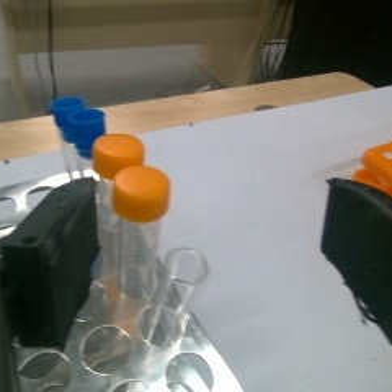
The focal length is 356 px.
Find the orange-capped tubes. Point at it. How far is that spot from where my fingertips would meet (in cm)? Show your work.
Where the fingertips would meet: at (206, 201), depth ≈ 11.2 cm
Orange-capped tubes: at (134, 213), depth ≈ 12.3 cm
Ahead = object depth - fingertip depth = 12.3 - 11.2 = 1.1 cm
Right of the fingertips ≈ -2.3 cm
Down from the fingertips ≈ 0.4 cm
Total distance = √(ahead² + right² + down²) = √(1.1² + (-2.3)² + 0.4²) = 2.6 cm
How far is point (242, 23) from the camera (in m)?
1.71
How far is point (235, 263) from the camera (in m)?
0.27
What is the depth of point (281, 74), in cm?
151.1
